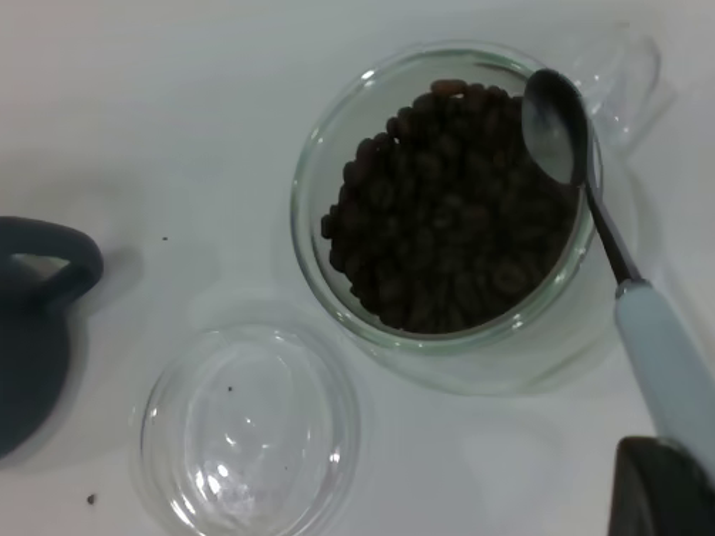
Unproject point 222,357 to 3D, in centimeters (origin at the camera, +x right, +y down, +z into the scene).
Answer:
(-5.2, 3.4, 33.2)

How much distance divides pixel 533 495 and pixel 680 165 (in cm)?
11.7

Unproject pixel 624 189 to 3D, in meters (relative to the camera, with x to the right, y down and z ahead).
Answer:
(0.089, -0.026, 0.288)

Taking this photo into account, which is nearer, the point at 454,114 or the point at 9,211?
the point at 454,114

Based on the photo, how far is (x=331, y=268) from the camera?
24.5 centimetres

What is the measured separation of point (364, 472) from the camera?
0.986 feet

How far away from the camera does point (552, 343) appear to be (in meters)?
0.286

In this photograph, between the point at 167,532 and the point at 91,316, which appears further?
the point at 91,316

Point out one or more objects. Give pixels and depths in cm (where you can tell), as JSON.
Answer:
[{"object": "coffee beans", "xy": [448, 206], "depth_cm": 24.5}, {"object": "blue spoon", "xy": [683, 391]}]

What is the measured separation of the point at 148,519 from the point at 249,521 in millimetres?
43

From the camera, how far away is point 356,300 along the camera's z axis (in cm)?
23.7

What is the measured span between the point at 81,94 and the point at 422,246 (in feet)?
0.712

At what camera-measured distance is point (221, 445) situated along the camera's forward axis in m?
0.322

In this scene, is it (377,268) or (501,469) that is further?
(501,469)

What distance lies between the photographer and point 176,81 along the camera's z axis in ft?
1.220

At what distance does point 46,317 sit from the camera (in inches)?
13.57

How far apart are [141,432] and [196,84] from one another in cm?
14.5

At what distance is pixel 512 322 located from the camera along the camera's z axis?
0.215m
